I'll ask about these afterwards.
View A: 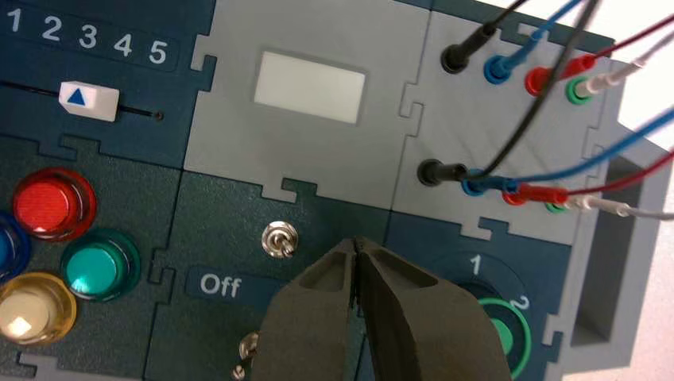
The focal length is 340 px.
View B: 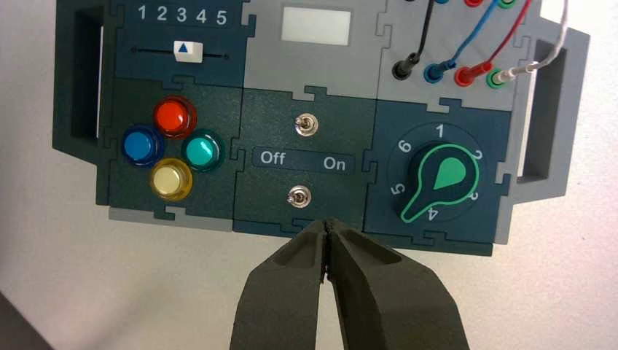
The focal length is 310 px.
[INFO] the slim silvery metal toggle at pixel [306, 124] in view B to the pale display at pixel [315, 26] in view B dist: 72mm.
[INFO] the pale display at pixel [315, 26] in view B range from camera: 227mm.
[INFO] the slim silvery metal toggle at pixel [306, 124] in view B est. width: 18mm.
